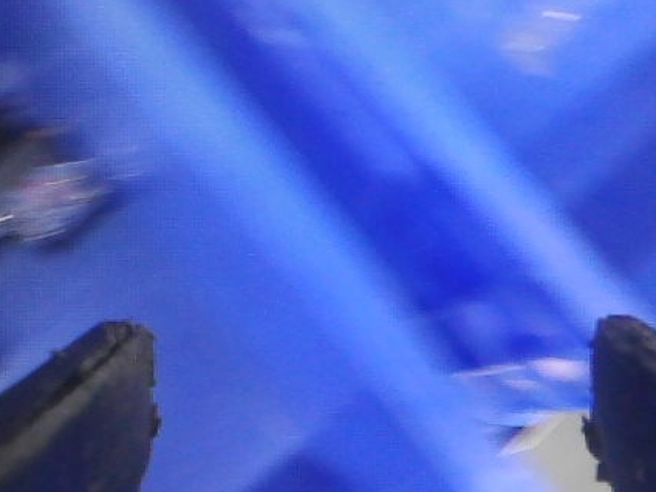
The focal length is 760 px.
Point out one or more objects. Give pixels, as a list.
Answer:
- blurred blue crate wall (379,167)

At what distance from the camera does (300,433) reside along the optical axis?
0.35 metres

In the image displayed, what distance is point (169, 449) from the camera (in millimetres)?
341

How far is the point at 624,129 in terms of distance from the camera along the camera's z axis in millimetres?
418

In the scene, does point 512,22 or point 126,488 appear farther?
point 512,22

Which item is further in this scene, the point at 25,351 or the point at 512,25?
the point at 512,25

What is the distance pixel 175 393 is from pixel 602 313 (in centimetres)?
19.2

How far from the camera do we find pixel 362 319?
21.1 cm

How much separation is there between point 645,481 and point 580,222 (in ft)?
1.01

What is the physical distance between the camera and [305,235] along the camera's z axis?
21.5 centimetres

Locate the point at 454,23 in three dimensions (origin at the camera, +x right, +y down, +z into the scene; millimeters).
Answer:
(69, -121, 408)

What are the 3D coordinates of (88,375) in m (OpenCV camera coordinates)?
(-0.029, 0.016, 0.096)

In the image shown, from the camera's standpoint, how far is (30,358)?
328 mm

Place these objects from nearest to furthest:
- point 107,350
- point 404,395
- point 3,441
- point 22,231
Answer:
point 3,441 → point 107,350 → point 404,395 → point 22,231

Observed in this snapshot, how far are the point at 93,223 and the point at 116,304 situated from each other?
0.123ft

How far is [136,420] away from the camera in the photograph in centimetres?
11.1

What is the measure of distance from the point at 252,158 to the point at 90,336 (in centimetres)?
12.1

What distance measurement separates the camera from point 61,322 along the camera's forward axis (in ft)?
1.10
